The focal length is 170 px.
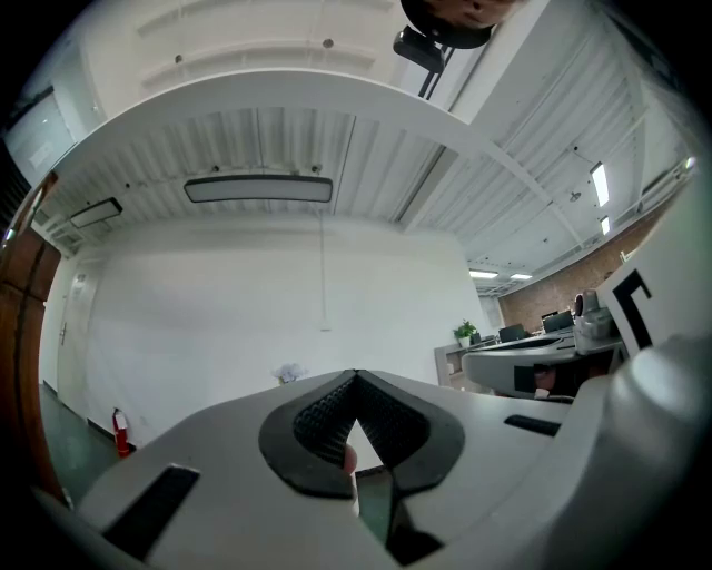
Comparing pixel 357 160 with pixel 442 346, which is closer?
pixel 357 160

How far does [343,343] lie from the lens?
1.33 metres

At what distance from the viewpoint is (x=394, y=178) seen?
1.47 metres

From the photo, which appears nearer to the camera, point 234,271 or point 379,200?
point 234,271

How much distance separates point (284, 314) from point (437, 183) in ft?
5.87

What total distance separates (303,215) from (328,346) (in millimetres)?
1410

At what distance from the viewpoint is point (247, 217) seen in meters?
1.56

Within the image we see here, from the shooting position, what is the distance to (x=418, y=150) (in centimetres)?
119.9

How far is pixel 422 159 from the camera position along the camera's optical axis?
127.9 centimetres

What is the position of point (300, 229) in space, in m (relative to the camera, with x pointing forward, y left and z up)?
(1.669, 0.582, 0.591)

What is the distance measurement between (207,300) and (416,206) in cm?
222.1

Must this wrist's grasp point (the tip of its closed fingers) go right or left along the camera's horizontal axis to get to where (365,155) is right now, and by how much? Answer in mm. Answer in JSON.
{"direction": "right", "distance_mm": 70}

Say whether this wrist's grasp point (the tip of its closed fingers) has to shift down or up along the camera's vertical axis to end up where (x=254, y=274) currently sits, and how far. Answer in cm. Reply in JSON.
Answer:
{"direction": "up", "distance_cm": 15.7}

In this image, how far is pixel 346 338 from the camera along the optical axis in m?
1.35

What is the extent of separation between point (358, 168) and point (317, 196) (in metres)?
0.52

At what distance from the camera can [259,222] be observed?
1.58 meters

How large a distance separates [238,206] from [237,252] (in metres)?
0.57

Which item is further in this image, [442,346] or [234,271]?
[442,346]

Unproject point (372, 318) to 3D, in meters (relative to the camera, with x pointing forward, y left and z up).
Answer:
(1.483, -0.141, -0.296)

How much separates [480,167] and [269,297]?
2420 mm

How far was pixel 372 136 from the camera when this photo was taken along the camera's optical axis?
1082 mm

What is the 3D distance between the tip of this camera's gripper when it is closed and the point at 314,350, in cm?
128.1

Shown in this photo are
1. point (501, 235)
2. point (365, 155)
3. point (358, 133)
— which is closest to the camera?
point (358, 133)

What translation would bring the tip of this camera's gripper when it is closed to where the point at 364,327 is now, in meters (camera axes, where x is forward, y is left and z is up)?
(1.323, -0.061, -0.311)

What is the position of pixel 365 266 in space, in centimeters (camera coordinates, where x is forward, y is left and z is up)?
(168.3, -9.2, 19.6)

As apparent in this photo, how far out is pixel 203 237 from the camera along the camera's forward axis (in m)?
1.35

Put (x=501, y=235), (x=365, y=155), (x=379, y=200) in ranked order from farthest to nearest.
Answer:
(x=501, y=235) → (x=379, y=200) → (x=365, y=155)
